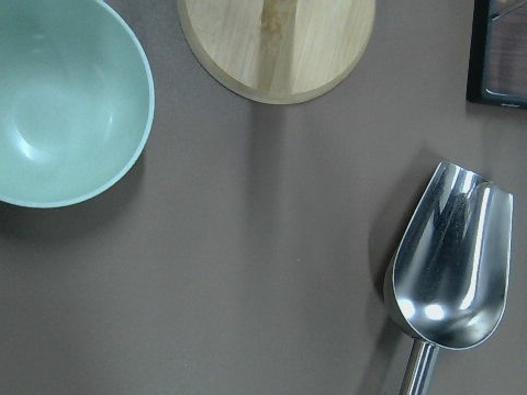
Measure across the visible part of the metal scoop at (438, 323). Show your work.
Actual span ≈ 7.9 cm
Opposite edges: (384, 298), (479, 343)
Apparent span = √((479 − 384)² + (343 − 298)²) = 105 px
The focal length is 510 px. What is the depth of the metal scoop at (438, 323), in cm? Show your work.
Distance = focal length × actual span / apparent span = 510 × 7.9 / 105 = 38.4 cm
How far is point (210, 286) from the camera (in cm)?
38.3
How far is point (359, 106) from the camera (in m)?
0.395
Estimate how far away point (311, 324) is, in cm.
39.9
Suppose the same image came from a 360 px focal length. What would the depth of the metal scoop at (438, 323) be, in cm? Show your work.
Distance = focal length × actual span / apparent span = 360 × 7.9 / 105 = 27.1 cm
